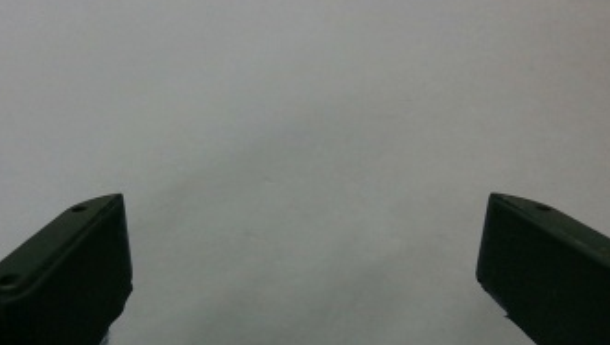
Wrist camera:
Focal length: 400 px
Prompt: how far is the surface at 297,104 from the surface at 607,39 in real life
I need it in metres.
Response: 0.138 m or so.

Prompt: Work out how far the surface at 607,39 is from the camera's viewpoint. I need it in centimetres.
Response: Maybe 18.5 cm.

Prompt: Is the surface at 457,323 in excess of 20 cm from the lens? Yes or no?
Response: No

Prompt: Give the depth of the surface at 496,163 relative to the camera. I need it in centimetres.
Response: It's about 15.3 cm away.

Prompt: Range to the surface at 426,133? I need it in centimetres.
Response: The surface at 426,133 sits about 16.0 cm away.

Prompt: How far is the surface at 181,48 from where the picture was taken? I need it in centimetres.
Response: 18.7 cm, roughly.

